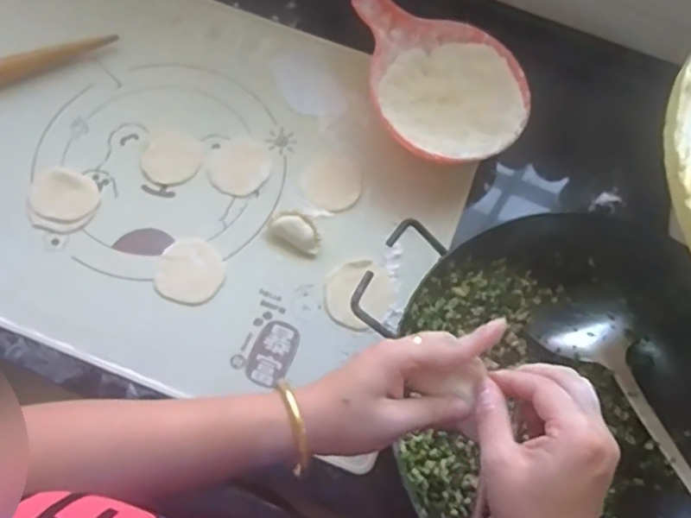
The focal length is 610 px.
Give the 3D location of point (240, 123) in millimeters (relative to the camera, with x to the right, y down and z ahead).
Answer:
(-113, -146, 663)

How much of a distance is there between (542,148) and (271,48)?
521 millimetres

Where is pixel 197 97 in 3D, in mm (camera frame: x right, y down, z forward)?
(-163, -178, 674)

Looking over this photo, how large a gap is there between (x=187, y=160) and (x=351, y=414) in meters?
0.393

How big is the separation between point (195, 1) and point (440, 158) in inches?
14.27

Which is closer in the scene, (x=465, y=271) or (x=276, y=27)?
(x=465, y=271)

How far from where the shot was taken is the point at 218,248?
61.1cm

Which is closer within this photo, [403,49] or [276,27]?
[403,49]

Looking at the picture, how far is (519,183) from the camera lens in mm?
1010

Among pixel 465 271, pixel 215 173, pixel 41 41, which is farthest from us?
pixel 41 41

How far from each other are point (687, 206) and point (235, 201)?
0.407m

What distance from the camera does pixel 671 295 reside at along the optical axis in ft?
1.887

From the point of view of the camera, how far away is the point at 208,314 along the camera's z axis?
587 millimetres

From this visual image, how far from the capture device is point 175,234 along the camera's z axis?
0.613m

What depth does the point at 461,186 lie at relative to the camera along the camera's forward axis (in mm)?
651

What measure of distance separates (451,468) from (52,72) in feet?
1.915

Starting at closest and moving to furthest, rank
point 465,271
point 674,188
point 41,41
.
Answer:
point 674,188, point 465,271, point 41,41

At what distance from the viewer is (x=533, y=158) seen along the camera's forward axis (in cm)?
103.0

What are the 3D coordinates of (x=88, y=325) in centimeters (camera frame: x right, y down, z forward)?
(-24.3, 6.3, 58.0)

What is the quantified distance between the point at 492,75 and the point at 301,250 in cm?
28.2

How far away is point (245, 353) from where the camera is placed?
57.6 centimetres

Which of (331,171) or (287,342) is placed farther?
(331,171)

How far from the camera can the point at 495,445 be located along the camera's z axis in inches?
13.15
